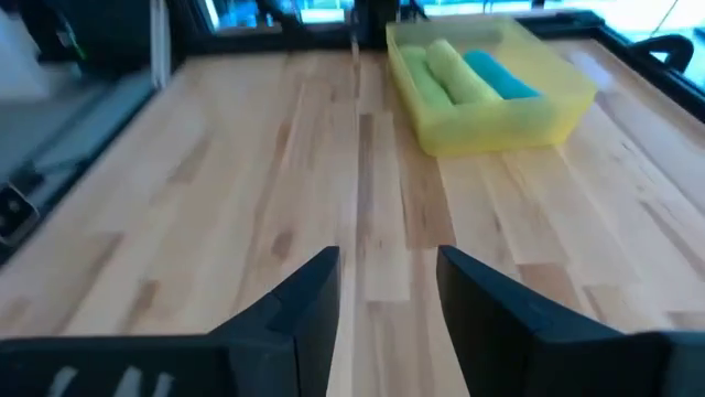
**Question:** Horizontal and vertical move so the jaws point at the teal towel near column 501, row 75 in cm?
**Answer:** Right: 16.9 centimetres, up: 4.6 centimetres

**Question:** Along the approach direction, how far must the gripper still advance to reach the teal towel near column 501, row 75 in cm?
**Answer:** Roughly 36.8 centimetres

